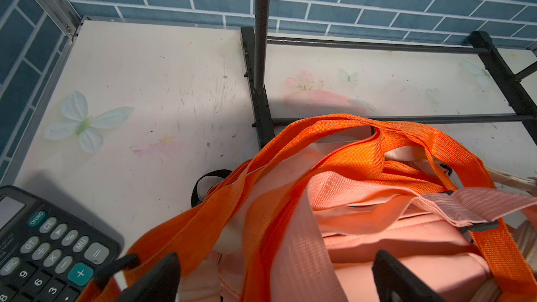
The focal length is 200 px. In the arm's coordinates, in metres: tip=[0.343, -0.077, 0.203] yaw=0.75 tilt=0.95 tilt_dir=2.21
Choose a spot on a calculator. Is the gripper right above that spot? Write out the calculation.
Calculator: pixel (46, 246)
Spot straight below the gripper: (253, 250)
Gap right in the picture ≈ -0.234 m
Gap up in the picture ≈ 0.004 m
Picture right, in the arm's axes = (cos(yaw), sin(yaw)) = (cos(0.75), sin(0.75)) = (0.732, 0.682)
Picture up, in the arm's axes = (-sin(yaw), cos(yaw)) = (-0.682, 0.732)
Move = gap right · picture right + gap up · picture up = -0.234 · (0.732, 0.682) + 0.004 · (-0.682, 0.732) = (-0.174, -0.157) m
Goal = tip + move = (0.343, -0.077) + (-0.174, -0.157) = (0.169, -0.234) m
Distance to move = √((-0.174)² + (-0.157)²) = 0.234 m
Lined up (within 0.02 m)? 0.234 ≥ 0.02, so no
